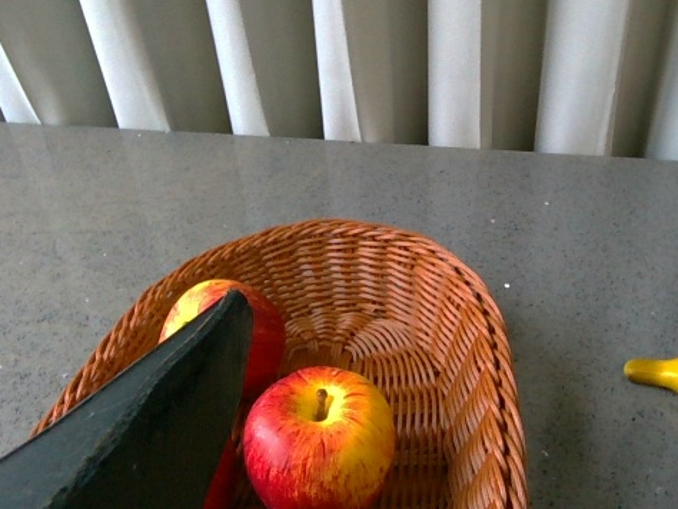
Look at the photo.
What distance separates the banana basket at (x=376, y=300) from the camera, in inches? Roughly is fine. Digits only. 17
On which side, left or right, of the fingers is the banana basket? left
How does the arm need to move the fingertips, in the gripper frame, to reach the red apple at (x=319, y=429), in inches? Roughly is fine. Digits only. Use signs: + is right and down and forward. (-2, 6, 4)
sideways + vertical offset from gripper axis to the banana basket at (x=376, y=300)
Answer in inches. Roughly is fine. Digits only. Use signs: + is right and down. (-2, 8)
